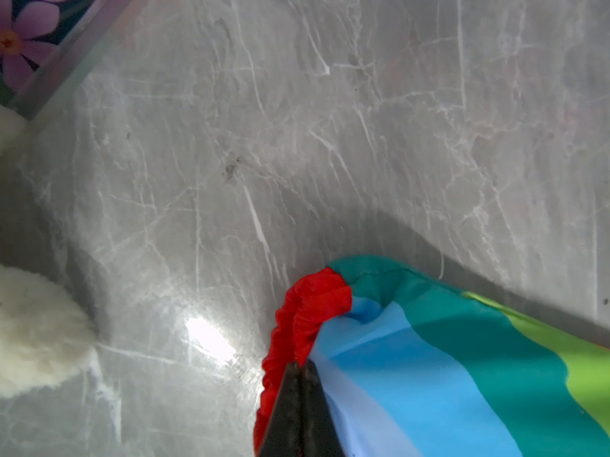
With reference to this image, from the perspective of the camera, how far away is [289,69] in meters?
0.126

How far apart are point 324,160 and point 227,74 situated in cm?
6.1

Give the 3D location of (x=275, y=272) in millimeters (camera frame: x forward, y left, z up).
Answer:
(128, 15, -21)

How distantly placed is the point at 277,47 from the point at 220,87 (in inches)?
1.32

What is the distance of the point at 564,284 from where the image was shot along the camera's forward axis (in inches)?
5.10

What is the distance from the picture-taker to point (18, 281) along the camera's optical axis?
0.348 ft

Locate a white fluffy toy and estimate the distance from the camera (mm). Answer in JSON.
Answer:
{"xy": [4, 336], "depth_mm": 95}

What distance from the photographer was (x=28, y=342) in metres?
0.100

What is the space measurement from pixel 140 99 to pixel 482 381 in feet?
0.692

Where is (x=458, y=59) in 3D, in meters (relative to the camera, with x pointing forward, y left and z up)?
(0.127, -0.077, 0.079)

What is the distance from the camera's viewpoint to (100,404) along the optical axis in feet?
0.421

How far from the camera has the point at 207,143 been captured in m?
0.126

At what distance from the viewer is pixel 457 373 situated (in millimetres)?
123

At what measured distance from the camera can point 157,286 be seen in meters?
0.127

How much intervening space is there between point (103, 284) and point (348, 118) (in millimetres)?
143
